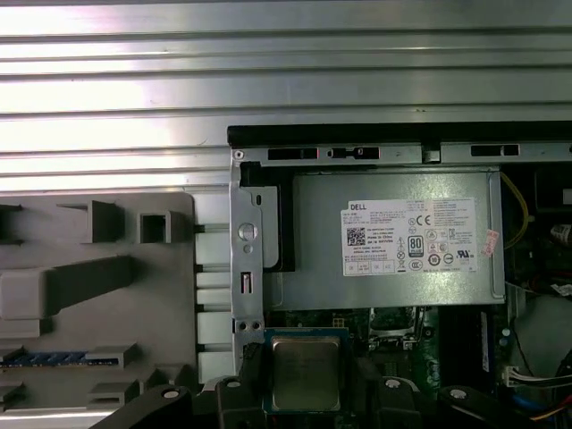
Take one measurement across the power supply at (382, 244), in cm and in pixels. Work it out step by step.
True size: about 7.8 cm
Endpoints: (380, 169), (385, 306)
Size in pixels = sqrt((385 - 380)^2 + (306 - 169)^2) = 137 px
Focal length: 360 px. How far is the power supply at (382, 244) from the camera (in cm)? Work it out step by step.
Distance from the camera = focal length * true size / size in pixels = 360 * 7.8 / 137 = 20.5 cm
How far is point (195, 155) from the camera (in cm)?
36.0
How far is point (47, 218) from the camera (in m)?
0.350
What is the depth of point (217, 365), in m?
0.354
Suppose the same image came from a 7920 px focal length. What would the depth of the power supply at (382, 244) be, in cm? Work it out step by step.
Distance from the camera = focal length * true size / size in pixels = 7920 * 7.8 / 137 = 450.9 cm
